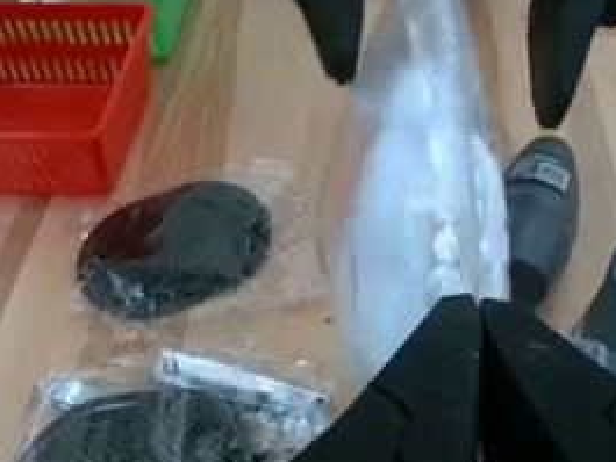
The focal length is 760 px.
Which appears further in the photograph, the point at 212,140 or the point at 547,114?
the point at 212,140

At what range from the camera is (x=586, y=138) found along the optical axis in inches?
16.58

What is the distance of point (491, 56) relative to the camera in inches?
18.77

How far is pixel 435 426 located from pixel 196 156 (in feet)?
1.27

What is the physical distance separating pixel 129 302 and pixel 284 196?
3.85 inches

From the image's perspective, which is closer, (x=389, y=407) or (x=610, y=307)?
(x=389, y=407)

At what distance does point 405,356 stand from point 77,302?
32.5cm

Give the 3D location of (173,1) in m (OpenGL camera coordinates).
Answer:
(-0.083, 0.144, -0.478)

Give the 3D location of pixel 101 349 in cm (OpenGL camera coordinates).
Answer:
(-9.4, -5.4, -36.7)

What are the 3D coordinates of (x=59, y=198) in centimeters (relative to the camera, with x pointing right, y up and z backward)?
(-13.3, 1.8, -43.0)

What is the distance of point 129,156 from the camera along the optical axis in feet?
1.47

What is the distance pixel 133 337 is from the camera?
14.48 inches

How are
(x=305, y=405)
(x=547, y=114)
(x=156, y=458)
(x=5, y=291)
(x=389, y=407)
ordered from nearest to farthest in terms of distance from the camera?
(x=389, y=407), (x=547, y=114), (x=156, y=458), (x=305, y=405), (x=5, y=291)

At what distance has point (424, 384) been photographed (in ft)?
0.25

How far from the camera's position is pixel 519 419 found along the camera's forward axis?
0.252 ft

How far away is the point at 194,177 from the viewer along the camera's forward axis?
0.43 m

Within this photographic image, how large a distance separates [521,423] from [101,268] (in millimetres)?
337

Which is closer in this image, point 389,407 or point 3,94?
point 389,407

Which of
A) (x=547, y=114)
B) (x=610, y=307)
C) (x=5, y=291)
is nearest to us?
(x=547, y=114)

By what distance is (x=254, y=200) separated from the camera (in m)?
0.41

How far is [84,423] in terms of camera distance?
12.63 inches

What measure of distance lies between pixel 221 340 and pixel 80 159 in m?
0.12

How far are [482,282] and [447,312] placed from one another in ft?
0.06
